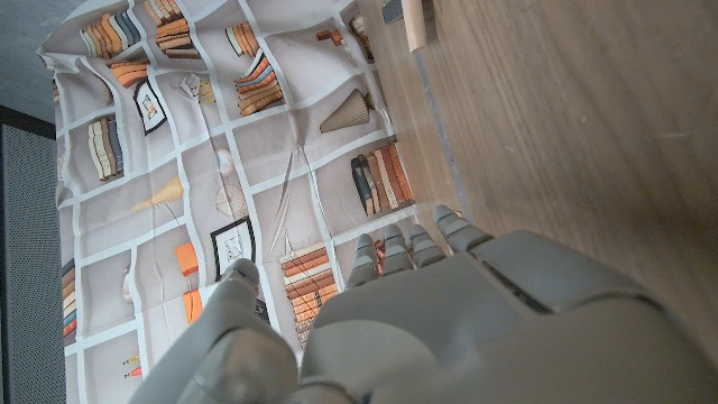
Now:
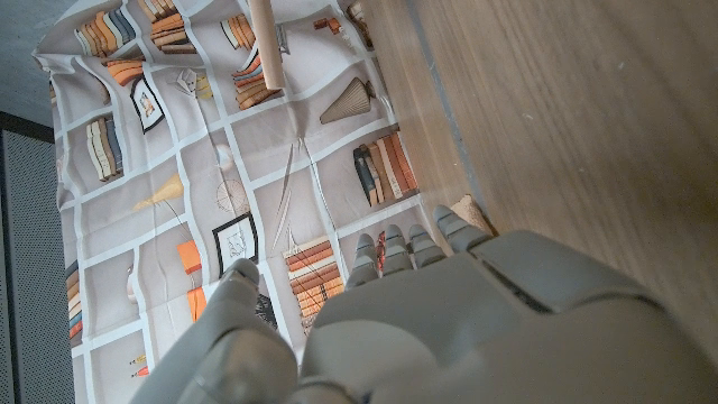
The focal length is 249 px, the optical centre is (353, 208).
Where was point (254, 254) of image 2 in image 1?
[250, 258]
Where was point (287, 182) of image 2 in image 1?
[286, 188]
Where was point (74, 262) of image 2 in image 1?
[71, 260]
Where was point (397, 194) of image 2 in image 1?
[393, 204]
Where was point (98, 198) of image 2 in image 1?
[97, 197]
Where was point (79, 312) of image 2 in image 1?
[73, 310]
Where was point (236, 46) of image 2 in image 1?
[239, 53]
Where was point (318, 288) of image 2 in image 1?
[313, 294]
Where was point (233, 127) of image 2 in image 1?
[235, 132]
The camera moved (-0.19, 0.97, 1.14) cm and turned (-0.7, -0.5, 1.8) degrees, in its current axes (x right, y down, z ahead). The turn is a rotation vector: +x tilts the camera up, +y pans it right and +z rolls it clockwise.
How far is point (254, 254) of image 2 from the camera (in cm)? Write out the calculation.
Match in image 1: (250, 258)
Lens distortion: small
With the camera's turn undone = (250, 258) rotated by (0.7, 0.5, -1.8) degrees = (254, 258)
Disparity in y = 258 - 254 = 4 px, too small to triangulate
Depth by eye: about 53.7 cm
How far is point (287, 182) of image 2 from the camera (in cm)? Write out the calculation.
Match in image 1: (286, 188)
Lens distortion: small
With the camera's turn undone = (286, 188) rotated by (0.7, 0.5, -1.8) degrees = (288, 187)
Disparity in y = 187 - 182 = 5 px, too small to triangulate
Depth by eye: about 55.8 cm
